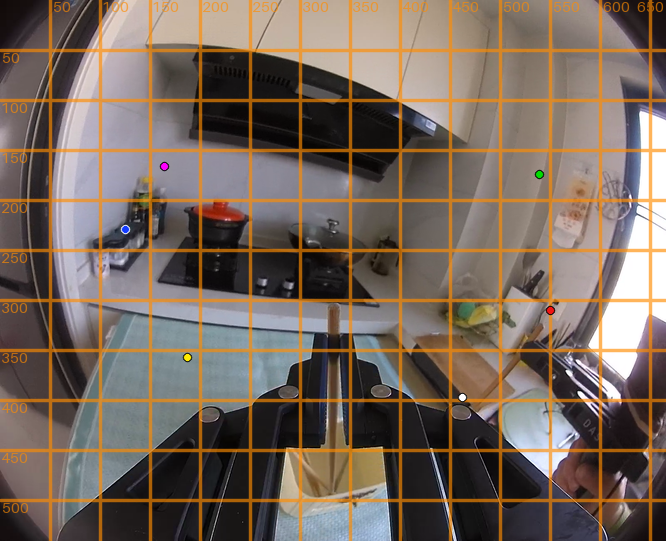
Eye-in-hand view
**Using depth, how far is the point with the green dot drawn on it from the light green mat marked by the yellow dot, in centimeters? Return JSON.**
{"estimate_cm": 132.9}

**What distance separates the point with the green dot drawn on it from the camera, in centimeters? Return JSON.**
{"estimate_cm": 71.8}

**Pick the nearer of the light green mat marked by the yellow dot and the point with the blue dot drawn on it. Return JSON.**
{"estimate": "light green mat marked by the yellow dot"}

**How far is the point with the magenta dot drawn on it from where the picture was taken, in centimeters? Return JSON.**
{"estimate_cm": 87.7}

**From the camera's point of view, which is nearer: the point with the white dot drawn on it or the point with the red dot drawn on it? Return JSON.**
{"estimate": "point with the white dot drawn on it"}

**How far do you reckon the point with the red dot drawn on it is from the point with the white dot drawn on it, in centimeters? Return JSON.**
{"estimate_cm": 63.5}

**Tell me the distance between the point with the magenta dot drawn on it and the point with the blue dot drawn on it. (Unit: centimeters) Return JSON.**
{"estimate_cm": 39.1}

